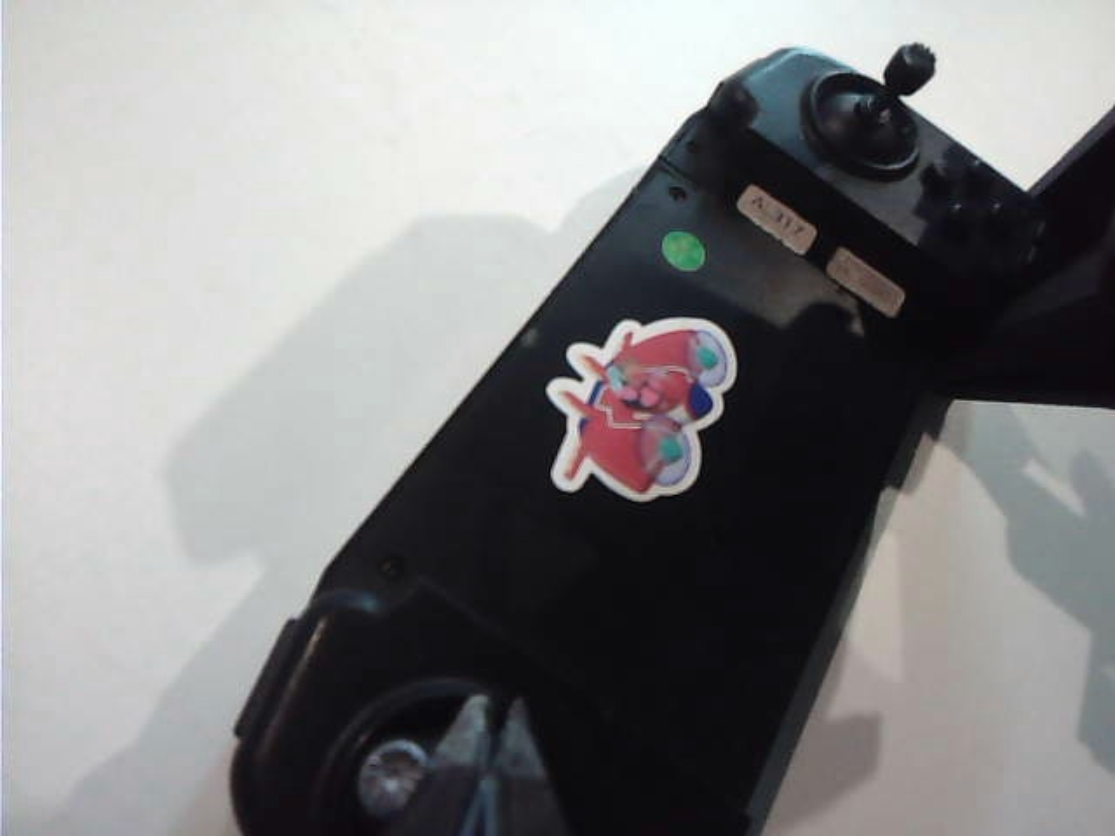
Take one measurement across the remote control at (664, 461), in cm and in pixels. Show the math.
Actual span ≈ 8.7 cm
Edges: (513, 340), (849, 609)
Apparent span = √((849 − 513)² + (609 − 340)²) = 430 px
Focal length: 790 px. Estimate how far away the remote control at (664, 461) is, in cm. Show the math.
Distance = focal length × actual span ÷ apparent span = 790 × 8.7 ÷ 430 = 16.0 cm
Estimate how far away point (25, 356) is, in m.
0.15
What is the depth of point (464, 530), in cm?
13.9
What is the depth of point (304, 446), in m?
0.16
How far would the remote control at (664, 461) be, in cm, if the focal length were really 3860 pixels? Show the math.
Distance = focal length × actual span ÷ apparent span = 3860 × 8.7 ÷ 430 = 78.1 cm
